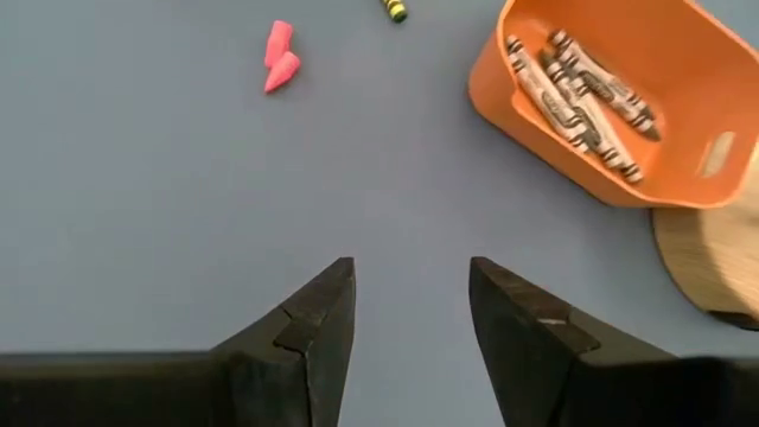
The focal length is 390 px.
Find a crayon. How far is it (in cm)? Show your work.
Location: (565, 43)
Edges: (552, 32), (651, 119)
Size in pixels = sqrt((651 - 552)^2 + (119 - 32)^2) = 132 px
True size ≈ 8.5 cm
Distance = focal length * true size / size in pixels = 390 * 8.5 / 132 = 25.1 cm
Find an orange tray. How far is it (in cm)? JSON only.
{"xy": [657, 40], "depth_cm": 22.8}
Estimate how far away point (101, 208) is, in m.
0.20
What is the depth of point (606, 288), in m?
0.24
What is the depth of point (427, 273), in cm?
22.1
